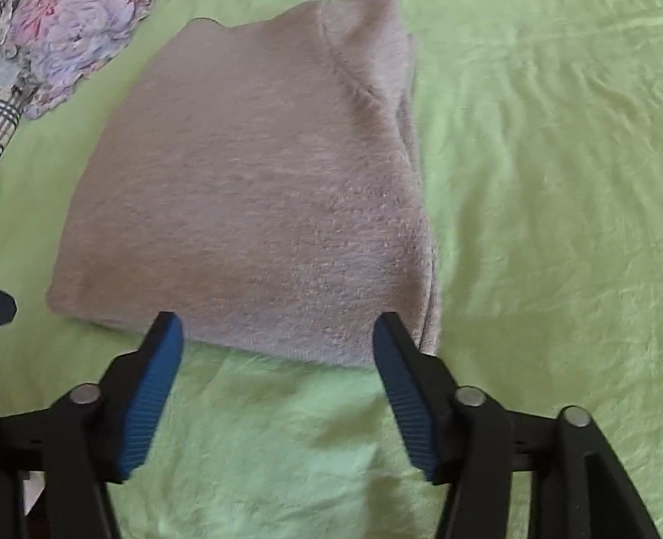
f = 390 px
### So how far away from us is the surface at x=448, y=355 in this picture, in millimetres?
The distance between the lens and the surface at x=448, y=355 is 175 mm.

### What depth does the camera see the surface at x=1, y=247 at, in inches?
The camera sees the surface at x=1, y=247 at a depth of 11.5 in.

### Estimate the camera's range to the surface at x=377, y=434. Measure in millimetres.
From where the picture was taken, the surface at x=377, y=434 is about 166 mm away.

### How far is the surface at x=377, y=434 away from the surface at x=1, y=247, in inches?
A straight line from the surface at x=377, y=434 to the surface at x=1, y=247 would be 15.2 in long.

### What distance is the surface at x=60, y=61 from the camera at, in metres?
The depth of the surface at x=60, y=61 is 0.447 m.

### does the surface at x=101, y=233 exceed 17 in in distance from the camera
no

